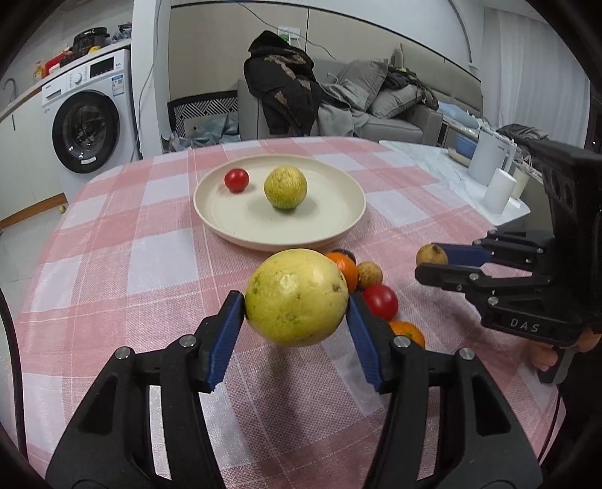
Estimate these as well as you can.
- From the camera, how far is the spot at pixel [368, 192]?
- 339 mm
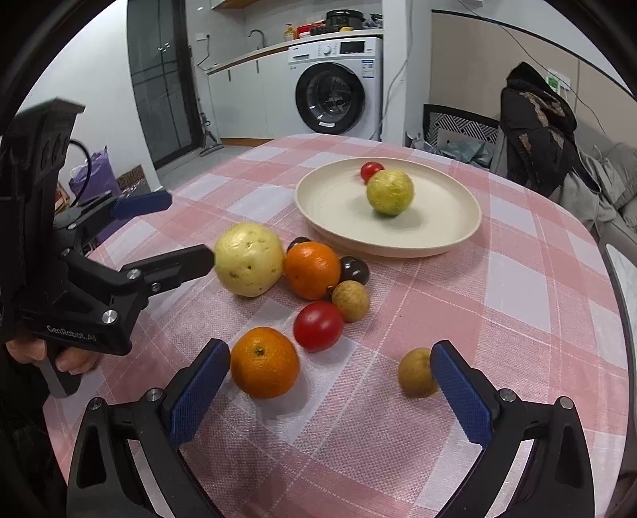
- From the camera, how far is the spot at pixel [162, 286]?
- 103 mm
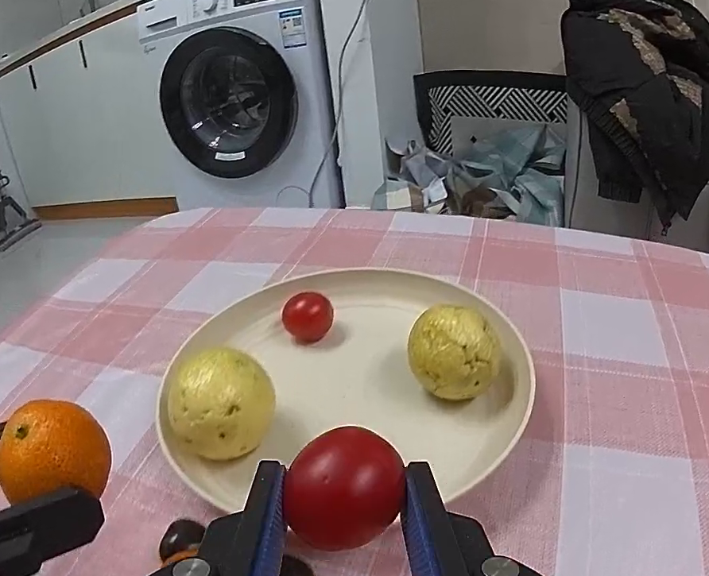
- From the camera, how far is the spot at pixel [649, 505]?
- 180 mm
